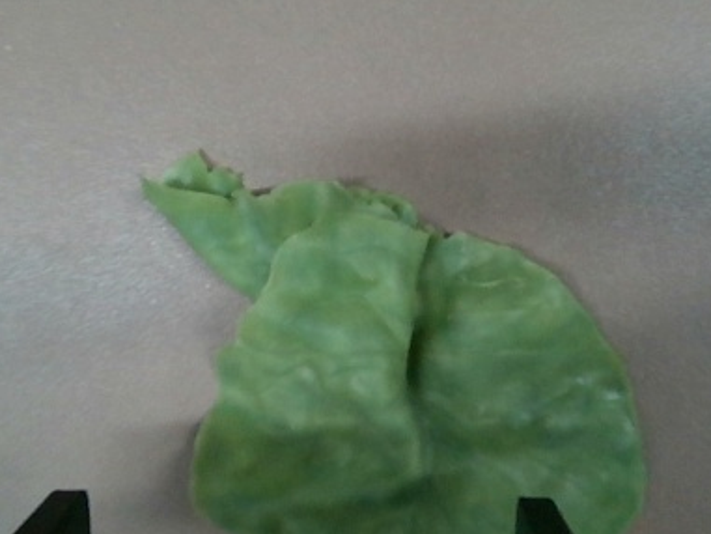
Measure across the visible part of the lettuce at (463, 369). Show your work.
Actual size ≈ 10.1 cm
Edge pixels: (209, 410), (609, 347)
Apparent size = √((609 - 209)² + (410 - 347)²) = 405 px
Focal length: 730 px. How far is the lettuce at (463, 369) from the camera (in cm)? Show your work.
Distance from the camera = focal length · actual size / apparent size = 730 · 10.1 / 405 = 18.2 cm
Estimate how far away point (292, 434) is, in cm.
17.7
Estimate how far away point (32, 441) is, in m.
0.190
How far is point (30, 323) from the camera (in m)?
0.188
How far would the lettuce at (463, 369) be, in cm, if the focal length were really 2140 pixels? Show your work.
Distance from the camera = focal length · actual size / apparent size = 2140 · 10.1 / 405 = 53.4 cm
